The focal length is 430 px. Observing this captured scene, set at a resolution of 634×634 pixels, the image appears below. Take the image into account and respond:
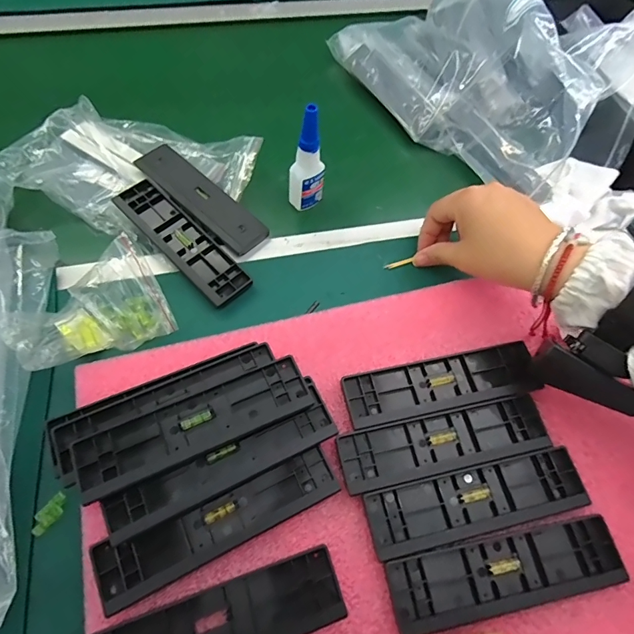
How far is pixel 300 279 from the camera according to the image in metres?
0.400

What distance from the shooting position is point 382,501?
0.973ft

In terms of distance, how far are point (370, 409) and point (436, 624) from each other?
0.140 meters

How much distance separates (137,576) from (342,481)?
0.142m

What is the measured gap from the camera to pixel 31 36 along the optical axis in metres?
0.559

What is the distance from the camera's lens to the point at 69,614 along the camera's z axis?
0.287 meters

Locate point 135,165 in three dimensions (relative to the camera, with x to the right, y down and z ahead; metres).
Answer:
(-0.189, -0.158, 0.444)

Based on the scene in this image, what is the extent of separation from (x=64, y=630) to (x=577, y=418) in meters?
0.402

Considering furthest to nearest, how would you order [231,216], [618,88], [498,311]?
[618,88]
[231,216]
[498,311]

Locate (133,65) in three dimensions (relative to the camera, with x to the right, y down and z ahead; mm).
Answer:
(-258, -354, 599)

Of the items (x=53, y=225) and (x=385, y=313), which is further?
(x=53, y=225)

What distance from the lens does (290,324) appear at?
35.8 cm

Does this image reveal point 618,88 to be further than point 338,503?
Yes

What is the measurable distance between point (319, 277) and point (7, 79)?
49.3 cm

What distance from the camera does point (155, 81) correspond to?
0.611 metres

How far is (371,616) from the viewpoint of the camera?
26.9 cm

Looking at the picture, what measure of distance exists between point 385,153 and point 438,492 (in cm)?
40.0

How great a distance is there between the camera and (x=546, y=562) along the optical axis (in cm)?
28.9

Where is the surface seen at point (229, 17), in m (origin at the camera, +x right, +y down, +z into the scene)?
(-0.123, -0.423, 0.602)

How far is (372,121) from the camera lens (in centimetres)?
54.0

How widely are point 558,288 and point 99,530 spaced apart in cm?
35.4

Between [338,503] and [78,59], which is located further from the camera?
[78,59]

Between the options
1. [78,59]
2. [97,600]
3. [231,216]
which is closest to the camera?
[97,600]
